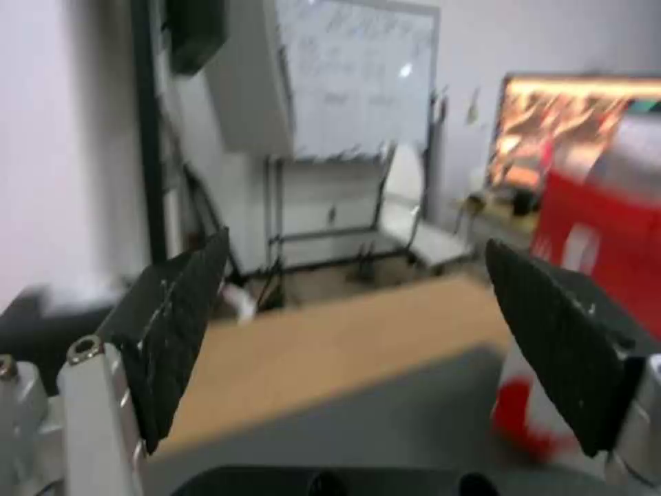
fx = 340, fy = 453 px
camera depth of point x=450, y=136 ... 360 centimetres
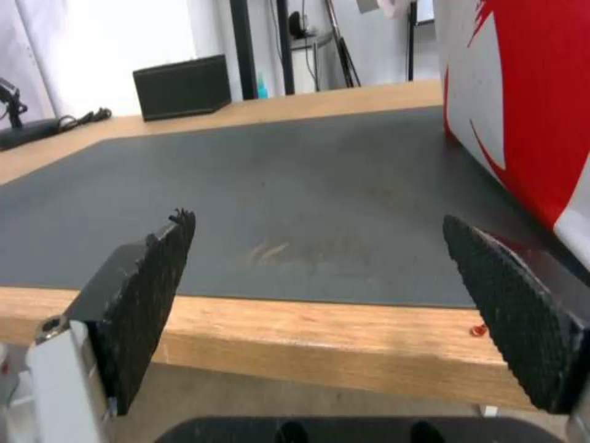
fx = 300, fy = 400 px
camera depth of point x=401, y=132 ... 42 centimetres
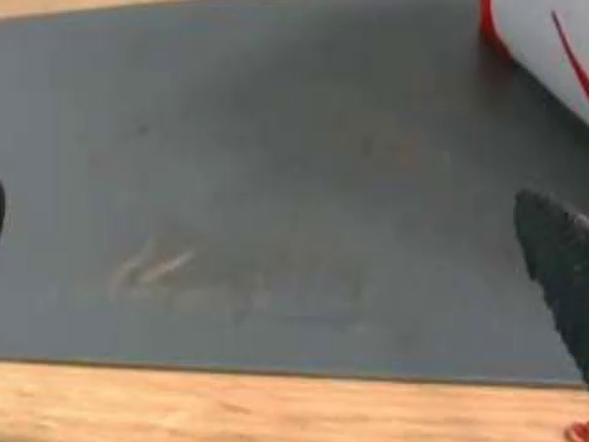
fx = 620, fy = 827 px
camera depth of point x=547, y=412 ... 19 centimetres
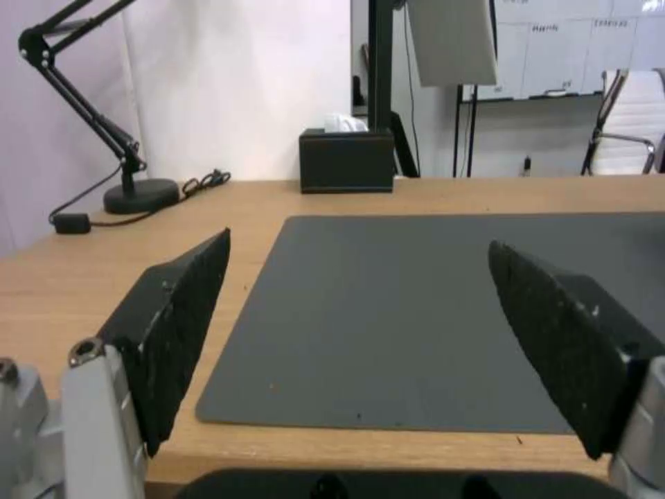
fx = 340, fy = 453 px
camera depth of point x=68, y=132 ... 83 centimetres
